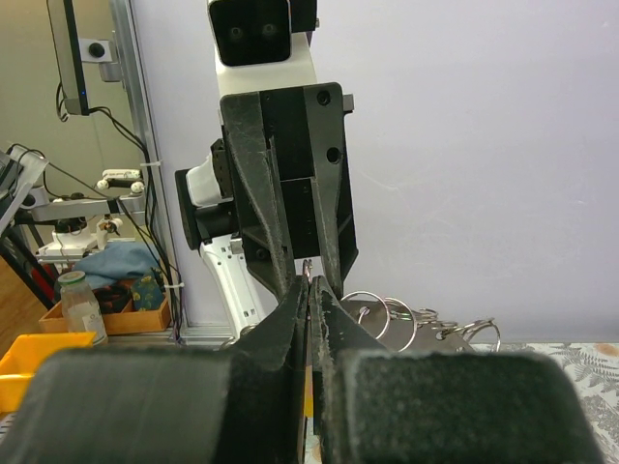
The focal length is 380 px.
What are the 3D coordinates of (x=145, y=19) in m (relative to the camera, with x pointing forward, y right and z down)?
(0.646, -0.289, -0.374)

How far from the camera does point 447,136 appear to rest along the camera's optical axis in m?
0.698

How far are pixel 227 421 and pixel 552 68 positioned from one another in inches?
31.90

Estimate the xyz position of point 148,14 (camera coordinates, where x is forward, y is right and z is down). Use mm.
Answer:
(644, -283, -381)

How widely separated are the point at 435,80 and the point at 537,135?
0.217 meters

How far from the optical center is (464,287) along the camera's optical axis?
0.801m

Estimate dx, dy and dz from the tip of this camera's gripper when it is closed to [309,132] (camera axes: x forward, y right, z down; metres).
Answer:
(0.054, -0.001, -0.074)

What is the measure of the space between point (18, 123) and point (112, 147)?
1.785 feet

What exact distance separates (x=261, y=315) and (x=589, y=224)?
66.8cm

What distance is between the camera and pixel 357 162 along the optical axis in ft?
2.371

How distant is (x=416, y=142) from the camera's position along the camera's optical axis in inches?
27.72

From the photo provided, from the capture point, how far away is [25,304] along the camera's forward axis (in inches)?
80.57

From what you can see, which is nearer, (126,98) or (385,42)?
(385,42)

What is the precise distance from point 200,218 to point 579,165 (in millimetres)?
691

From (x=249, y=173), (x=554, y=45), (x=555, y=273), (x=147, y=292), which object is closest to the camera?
(x=249, y=173)

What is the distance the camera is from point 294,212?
0.744 feet

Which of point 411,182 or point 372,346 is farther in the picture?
point 411,182

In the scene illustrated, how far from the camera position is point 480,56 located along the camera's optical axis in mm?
649

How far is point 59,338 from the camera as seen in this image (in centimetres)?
69.9

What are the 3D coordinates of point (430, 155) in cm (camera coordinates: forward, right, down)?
(71.0, 22.2, -15.3)

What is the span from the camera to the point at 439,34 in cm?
64.0

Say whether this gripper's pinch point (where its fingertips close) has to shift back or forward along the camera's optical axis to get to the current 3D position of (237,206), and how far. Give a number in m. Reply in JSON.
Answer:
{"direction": "forward", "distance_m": 0.072}

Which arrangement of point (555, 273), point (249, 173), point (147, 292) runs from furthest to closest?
point (147, 292) > point (555, 273) > point (249, 173)

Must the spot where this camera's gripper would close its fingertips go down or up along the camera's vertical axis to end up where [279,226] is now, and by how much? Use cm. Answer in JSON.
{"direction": "up", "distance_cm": 2.3}

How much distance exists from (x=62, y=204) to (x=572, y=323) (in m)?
1.082

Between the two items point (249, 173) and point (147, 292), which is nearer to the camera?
point (249, 173)

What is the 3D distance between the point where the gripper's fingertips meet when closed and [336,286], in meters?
0.025
